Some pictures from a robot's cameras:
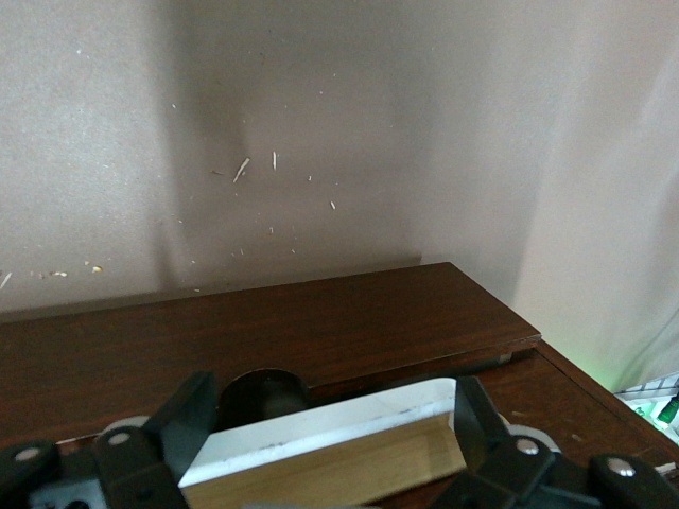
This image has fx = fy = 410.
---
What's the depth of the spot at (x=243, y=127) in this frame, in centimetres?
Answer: around 24.3 cm
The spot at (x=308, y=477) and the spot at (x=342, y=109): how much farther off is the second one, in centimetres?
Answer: around 11.7 cm
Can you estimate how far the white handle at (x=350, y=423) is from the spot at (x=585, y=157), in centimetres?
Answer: around 31.7 cm
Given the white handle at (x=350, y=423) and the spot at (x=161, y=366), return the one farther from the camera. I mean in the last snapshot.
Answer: the spot at (x=161, y=366)
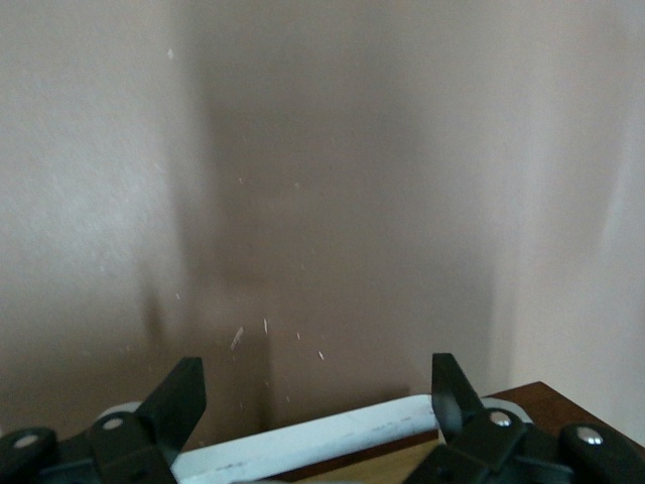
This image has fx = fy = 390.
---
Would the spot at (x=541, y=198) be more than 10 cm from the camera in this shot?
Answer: yep
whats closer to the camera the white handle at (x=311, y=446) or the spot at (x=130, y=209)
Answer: the white handle at (x=311, y=446)
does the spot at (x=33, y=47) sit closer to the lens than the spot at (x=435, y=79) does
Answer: yep
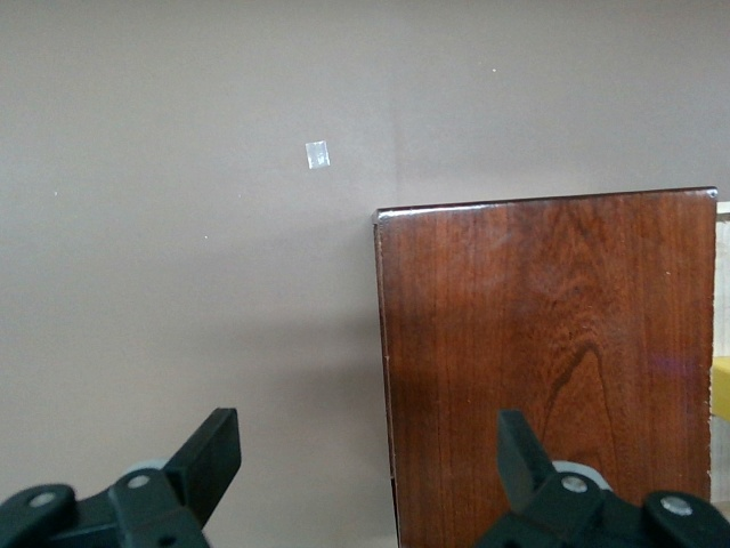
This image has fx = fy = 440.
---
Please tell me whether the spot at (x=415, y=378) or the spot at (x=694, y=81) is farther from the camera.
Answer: the spot at (x=694, y=81)
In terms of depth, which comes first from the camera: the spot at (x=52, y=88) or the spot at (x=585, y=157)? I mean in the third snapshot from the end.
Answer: the spot at (x=52, y=88)
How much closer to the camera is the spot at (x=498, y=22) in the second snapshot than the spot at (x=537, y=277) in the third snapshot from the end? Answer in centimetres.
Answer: 10.6 cm
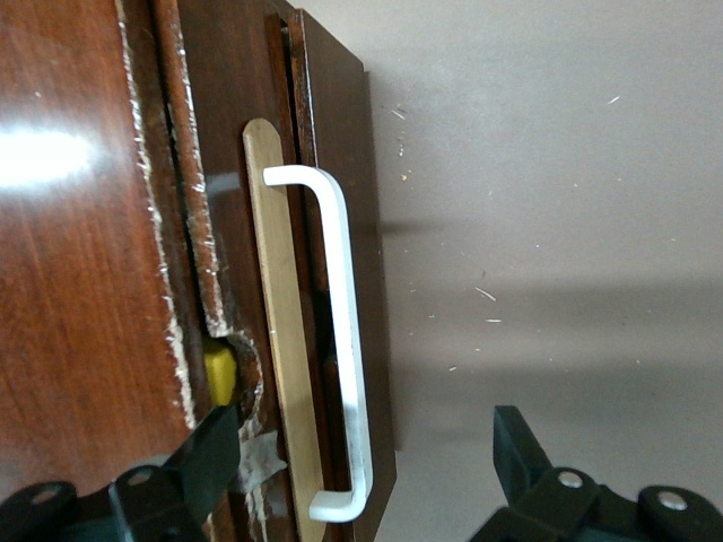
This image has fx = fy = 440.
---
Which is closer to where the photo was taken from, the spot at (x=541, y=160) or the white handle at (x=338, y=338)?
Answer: the white handle at (x=338, y=338)
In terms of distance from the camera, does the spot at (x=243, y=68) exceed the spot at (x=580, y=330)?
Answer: nope
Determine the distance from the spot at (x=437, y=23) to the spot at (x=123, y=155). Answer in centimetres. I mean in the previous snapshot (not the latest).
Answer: around 40.3 cm
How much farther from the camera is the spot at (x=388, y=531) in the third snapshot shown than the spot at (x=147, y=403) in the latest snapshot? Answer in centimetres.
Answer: 42.5 cm
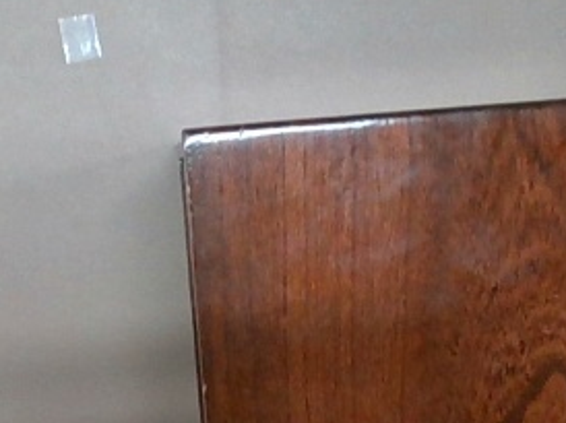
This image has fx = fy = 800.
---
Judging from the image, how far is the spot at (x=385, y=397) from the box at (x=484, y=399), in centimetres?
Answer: around 4.5 cm
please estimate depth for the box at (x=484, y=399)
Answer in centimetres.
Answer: around 36.8 cm
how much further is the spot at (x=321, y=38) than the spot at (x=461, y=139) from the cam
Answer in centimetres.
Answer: around 20.4 cm
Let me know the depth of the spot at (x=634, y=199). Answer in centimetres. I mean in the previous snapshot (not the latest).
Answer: around 28.4 cm
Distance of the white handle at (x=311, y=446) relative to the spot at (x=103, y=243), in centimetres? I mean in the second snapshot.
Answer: around 17.4 cm
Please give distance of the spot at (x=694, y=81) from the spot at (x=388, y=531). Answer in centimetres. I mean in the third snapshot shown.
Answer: around 68.0 cm
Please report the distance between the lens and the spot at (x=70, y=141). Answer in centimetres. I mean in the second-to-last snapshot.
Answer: around 14.5 cm
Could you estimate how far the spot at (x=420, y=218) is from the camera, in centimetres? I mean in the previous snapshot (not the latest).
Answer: around 32.6 cm
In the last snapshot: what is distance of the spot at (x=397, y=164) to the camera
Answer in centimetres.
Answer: around 35.6 cm
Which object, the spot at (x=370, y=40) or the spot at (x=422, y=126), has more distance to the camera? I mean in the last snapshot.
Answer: the spot at (x=370, y=40)
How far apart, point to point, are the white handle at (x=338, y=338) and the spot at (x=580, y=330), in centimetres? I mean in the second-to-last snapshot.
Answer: around 20.2 cm
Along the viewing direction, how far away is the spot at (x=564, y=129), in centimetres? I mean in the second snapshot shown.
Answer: around 31.7 cm
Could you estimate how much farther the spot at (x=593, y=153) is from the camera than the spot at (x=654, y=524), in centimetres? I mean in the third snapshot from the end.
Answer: around 44.3 cm
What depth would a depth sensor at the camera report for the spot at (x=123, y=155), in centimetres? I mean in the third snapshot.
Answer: around 52.4 cm
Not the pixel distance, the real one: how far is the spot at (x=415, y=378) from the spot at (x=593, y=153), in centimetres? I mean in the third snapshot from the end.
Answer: around 38.1 cm
